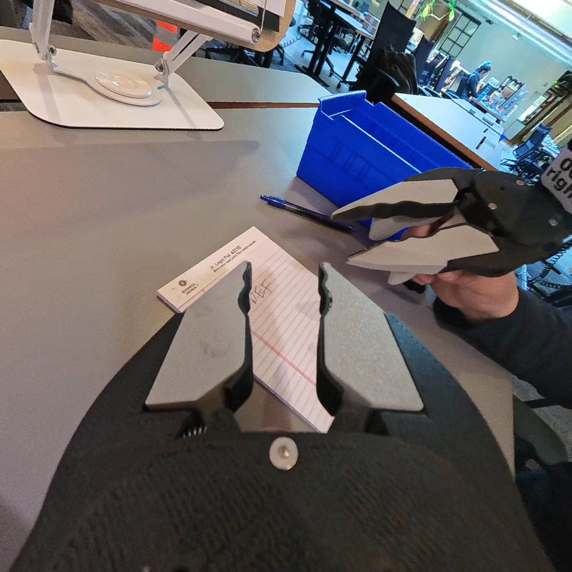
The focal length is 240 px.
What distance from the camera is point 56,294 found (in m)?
0.16

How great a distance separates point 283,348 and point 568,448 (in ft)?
7.38

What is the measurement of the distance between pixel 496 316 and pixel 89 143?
0.46 meters

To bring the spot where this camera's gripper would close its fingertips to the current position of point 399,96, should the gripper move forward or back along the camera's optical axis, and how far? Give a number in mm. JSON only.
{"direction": "forward", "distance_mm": 1307}

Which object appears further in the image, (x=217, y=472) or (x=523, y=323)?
(x=523, y=323)

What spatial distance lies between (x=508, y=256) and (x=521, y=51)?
8313 mm

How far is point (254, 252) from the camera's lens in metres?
0.25

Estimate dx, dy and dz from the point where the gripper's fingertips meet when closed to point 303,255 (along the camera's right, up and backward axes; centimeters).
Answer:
(2.1, 2.2, -12.8)

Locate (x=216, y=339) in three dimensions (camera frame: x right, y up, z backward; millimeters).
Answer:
(-24, -18, -82)

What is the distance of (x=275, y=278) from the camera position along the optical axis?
242 mm

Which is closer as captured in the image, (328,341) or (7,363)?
(328,341)

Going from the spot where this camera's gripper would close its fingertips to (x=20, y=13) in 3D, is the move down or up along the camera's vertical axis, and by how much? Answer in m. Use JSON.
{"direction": "up", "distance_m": 1.530}

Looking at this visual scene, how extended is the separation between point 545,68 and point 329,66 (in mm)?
4732

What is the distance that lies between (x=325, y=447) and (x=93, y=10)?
145.70 inches

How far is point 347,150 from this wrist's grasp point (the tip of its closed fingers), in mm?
241

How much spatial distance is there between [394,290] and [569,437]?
2188 millimetres

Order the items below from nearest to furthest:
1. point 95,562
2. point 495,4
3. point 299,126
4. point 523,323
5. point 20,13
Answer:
point 95,562 → point 523,323 → point 299,126 → point 20,13 → point 495,4

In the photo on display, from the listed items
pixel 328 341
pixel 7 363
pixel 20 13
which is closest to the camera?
pixel 328 341

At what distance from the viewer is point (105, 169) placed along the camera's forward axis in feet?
0.78

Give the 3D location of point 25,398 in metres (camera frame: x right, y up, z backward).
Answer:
(-0.141, -0.061, -0.130)

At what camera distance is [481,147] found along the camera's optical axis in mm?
1595

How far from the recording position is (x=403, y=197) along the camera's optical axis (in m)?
0.18

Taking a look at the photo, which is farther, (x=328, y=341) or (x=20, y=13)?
(x=20, y=13)

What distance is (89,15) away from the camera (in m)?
2.08

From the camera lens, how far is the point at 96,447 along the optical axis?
54mm

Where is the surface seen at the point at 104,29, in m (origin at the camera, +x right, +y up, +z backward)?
(-1.531, 2.165, -2.026)

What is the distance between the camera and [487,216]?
18.0 centimetres
